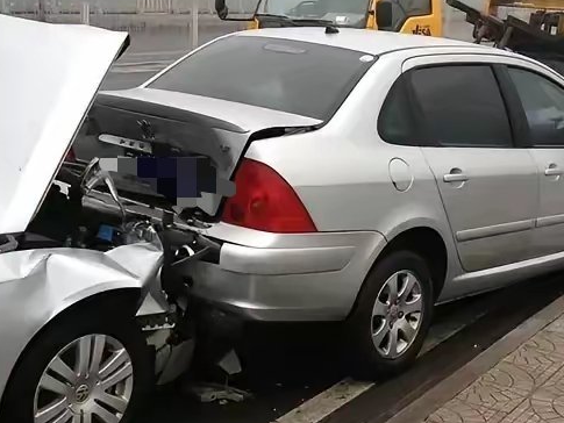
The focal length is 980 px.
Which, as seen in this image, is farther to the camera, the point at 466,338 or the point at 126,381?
the point at 466,338

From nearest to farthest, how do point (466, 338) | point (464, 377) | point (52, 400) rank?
1. point (52, 400)
2. point (464, 377)
3. point (466, 338)

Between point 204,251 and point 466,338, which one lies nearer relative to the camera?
point 204,251

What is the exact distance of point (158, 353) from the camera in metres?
4.03

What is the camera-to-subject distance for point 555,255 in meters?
5.69

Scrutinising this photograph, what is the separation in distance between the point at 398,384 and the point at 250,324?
89cm

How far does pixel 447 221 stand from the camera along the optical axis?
478cm

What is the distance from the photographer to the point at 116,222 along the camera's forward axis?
4331mm

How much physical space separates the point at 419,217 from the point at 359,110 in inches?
22.6

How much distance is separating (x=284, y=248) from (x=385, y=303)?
0.71 m

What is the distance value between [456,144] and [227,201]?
136 cm

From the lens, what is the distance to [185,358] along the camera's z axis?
4214 millimetres

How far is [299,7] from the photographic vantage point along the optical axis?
11.5m

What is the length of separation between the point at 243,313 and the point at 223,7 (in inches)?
337

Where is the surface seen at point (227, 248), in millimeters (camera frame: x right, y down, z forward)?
(-226, 152, 4127)

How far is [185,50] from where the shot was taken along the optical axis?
1146 inches

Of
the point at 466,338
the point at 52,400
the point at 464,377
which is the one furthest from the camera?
the point at 466,338

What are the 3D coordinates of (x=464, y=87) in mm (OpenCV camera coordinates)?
(970, -659, 5147)

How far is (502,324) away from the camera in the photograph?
218 inches

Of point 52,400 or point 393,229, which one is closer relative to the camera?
point 52,400

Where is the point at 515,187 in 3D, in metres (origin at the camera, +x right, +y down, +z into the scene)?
(1.25, -0.13, 5.19)

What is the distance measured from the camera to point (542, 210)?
5447mm

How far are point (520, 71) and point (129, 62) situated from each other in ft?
60.3
